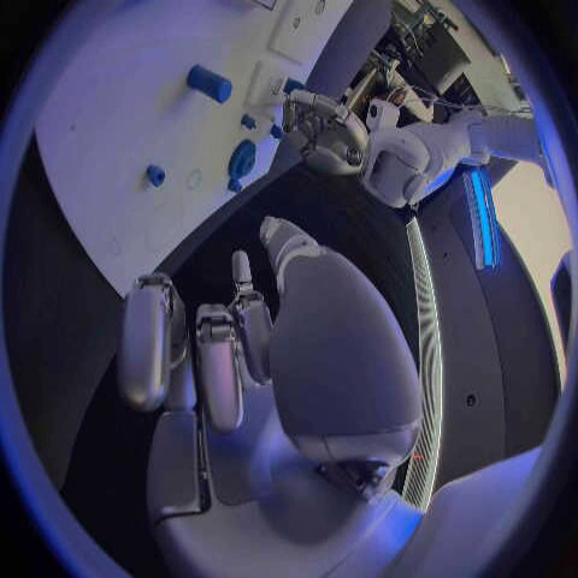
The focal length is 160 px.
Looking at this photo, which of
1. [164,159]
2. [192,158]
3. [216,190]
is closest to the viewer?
[164,159]

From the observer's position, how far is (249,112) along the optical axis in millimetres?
173

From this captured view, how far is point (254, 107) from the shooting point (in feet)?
0.565

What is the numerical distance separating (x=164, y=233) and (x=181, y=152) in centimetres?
9.0

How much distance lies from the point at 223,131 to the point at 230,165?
0.061 meters

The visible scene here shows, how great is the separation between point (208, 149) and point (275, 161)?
0.280 m

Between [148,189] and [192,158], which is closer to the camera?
[148,189]

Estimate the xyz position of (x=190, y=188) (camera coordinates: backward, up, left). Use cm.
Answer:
(-17.7, 10.6, 12.2)

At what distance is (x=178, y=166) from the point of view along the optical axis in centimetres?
13.5

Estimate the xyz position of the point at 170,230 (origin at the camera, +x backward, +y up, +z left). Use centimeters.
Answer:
(-18.5, 6.4, 15.5)

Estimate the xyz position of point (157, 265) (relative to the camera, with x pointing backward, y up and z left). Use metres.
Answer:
(-0.193, 0.027, 0.185)

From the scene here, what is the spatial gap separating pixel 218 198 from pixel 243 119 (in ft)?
0.396

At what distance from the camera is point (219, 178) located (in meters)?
0.226

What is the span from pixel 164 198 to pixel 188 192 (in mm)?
42

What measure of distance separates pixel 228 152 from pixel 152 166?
0.133 metres

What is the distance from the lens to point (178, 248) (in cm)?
24.8

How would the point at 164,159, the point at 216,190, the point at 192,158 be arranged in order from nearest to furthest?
1. the point at 164,159
2. the point at 192,158
3. the point at 216,190

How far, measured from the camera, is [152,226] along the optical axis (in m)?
0.147

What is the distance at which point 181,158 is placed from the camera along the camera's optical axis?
13.1 centimetres

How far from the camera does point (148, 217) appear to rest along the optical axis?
0.134 m

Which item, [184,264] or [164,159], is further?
[184,264]

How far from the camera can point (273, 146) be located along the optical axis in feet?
1.040
